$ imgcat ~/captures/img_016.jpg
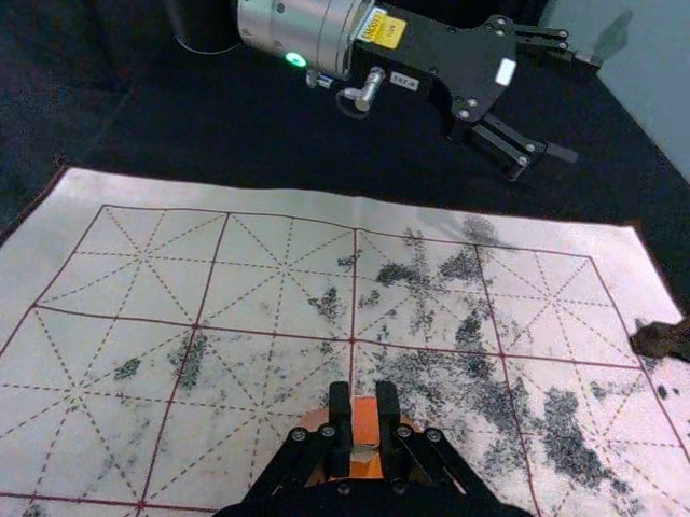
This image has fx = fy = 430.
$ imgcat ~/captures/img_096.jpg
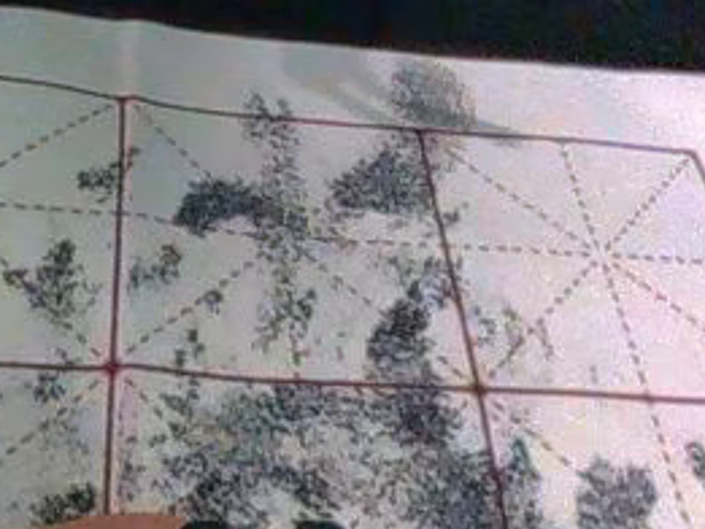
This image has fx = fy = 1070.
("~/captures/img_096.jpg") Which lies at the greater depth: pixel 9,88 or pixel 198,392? pixel 9,88
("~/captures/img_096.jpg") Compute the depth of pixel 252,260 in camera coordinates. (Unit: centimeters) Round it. 30
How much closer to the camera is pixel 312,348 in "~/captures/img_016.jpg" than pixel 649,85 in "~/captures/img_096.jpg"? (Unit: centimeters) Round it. 14
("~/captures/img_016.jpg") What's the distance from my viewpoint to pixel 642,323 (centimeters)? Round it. 31
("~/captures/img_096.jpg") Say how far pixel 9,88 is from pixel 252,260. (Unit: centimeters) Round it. 10
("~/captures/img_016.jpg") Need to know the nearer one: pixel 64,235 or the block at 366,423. block at 366,423
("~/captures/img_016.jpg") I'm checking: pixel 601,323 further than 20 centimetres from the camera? yes
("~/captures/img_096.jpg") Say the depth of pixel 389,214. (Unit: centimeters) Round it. 33
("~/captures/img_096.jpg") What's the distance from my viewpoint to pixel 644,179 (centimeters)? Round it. 37
